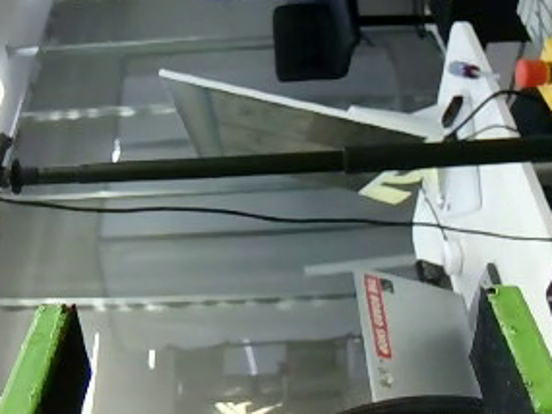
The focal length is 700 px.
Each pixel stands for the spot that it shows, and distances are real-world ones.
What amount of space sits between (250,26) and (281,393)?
2.295m

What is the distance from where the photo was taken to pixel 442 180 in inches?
48.36

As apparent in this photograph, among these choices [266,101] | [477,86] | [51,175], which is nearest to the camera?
[51,175]

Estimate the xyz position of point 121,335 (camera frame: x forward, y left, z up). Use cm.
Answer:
(302.7, 67.5, -57.6)

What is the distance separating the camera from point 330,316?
3.168 metres

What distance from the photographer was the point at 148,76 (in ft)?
12.958

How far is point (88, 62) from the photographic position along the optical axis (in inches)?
155.79

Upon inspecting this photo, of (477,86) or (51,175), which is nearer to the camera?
(51,175)

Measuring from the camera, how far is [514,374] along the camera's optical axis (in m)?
0.107

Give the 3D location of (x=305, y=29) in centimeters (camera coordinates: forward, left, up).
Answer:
(344.1, -15.0, 88.1)

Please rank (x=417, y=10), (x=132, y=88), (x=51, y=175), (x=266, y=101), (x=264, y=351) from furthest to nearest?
1. (x=132, y=88)
2. (x=417, y=10)
3. (x=264, y=351)
4. (x=266, y=101)
5. (x=51, y=175)

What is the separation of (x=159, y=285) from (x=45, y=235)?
616mm

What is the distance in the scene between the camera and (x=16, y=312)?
295.8 centimetres

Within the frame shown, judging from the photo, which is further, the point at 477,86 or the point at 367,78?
the point at 367,78

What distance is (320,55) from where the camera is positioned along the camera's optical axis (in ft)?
11.431

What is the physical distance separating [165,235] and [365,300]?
232.6 centimetres

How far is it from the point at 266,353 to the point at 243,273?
0.399 m

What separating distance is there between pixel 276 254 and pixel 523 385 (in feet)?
10.568

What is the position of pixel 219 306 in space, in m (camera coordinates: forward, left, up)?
(3.142, 0.249, -0.450)

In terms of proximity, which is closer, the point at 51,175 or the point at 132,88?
the point at 51,175

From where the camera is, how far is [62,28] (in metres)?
4.078

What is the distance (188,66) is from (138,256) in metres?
1.348

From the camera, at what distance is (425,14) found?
11.071 feet
